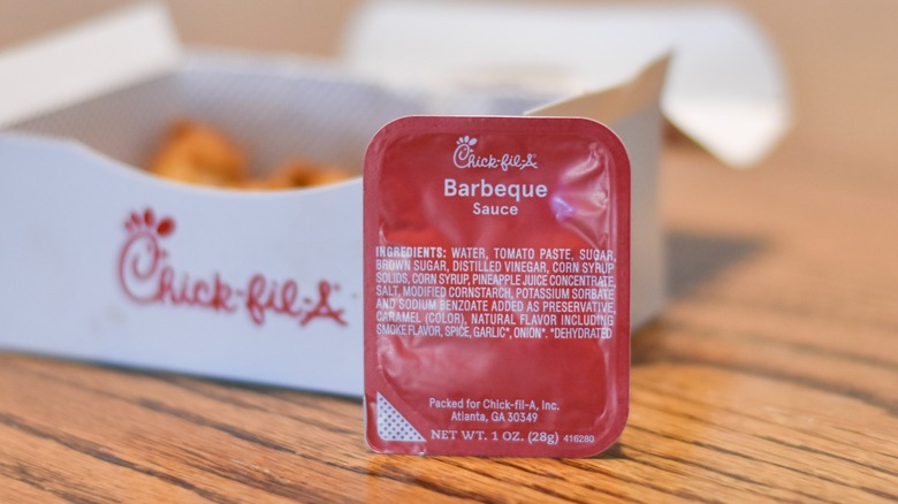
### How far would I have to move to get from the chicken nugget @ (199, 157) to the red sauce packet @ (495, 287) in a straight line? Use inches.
Roughly 5.4 inches.

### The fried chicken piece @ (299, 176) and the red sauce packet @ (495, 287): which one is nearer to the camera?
That's the red sauce packet.

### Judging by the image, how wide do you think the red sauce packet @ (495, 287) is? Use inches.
My estimate is 2.1 inches.

